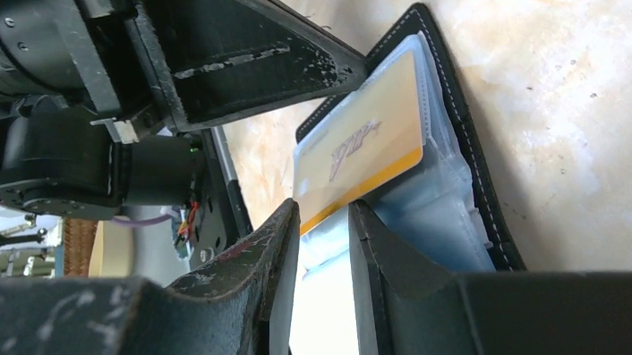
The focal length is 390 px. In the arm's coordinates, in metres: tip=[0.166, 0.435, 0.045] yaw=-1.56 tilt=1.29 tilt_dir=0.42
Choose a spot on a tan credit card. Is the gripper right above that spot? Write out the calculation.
Tan credit card: at (360, 148)
Where the gripper would land: (333, 205)
Offset right in the image ≈ 0.010 m
Offset up in the image ≈ 0.022 m
Image right, in the arm's axes = (cos(yaw), sin(yaw)) = (cos(-1.56), sin(-1.56)) = (0.011, -1.000)
Image up, in the arm's axes = (-sin(yaw), cos(yaw)) = (1.000, 0.011)
Move = offset right × image right + offset up × image up = 0.010 × (0.011, -1.000) + 0.022 × (1.000, 0.011) = (0.022, -0.010) m
Goal = tip + move = (0.166, 0.435) + (0.022, -0.010) = (0.188, 0.425) m
Length of the move = √(0.022² + (-0.010)²) = 0.024 m
Lined up (within 0.02 m)? 0.024 ≥ 0.02, so no
